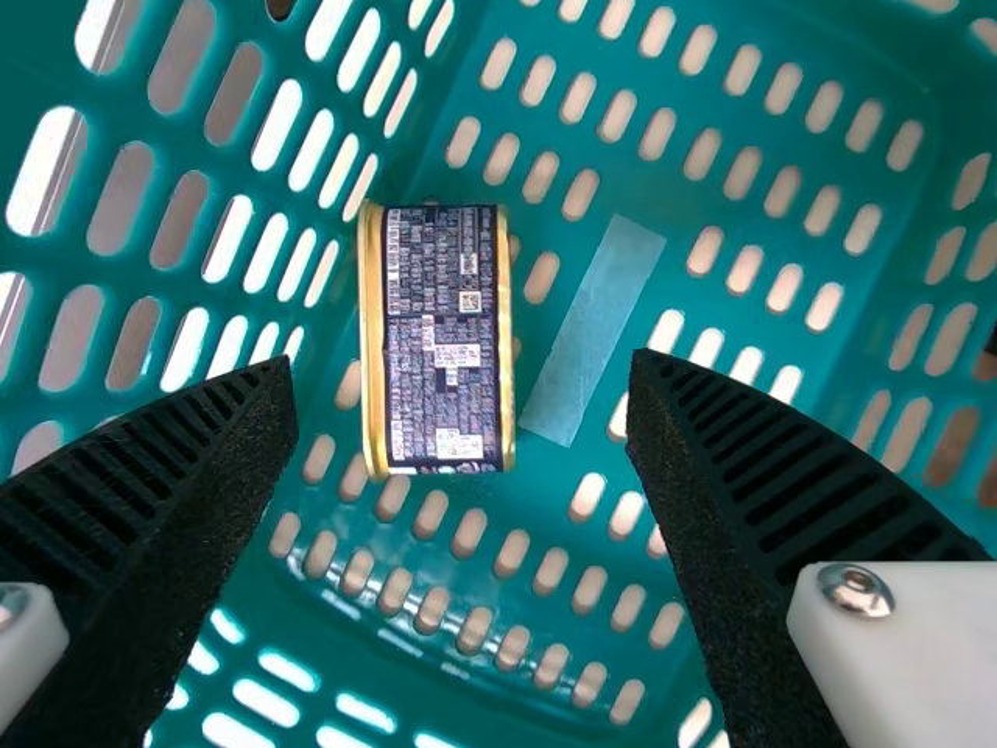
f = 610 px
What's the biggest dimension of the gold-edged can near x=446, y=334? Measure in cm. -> about 9.2 cm
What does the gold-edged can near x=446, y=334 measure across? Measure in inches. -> about 2.0 in
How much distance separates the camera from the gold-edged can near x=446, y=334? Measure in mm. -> about 204 mm
